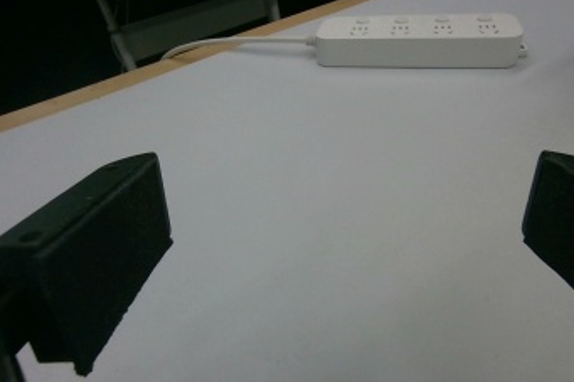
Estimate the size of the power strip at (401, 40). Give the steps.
True span ~ 19.5 cm
Edge pixels: (315, 40), (520, 40)
Span in the image = 520 - 315 = 205 px
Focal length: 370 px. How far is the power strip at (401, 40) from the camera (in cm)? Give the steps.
Depth = focal length * true span / span in the image = 370 * 19.5 / 205 = 35.2 cm
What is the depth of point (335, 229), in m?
0.219
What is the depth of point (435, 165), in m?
0.255
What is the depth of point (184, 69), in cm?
43.1
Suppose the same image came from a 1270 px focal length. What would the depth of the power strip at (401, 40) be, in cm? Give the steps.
Depth = focal length * true span / span in the image = 1270 * 19.5 / 205 = 120.8 cm
